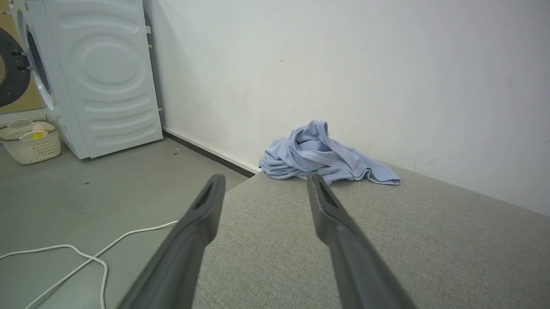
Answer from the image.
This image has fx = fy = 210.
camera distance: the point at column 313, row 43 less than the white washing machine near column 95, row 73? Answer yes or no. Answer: Yes
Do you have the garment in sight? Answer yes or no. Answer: Yes
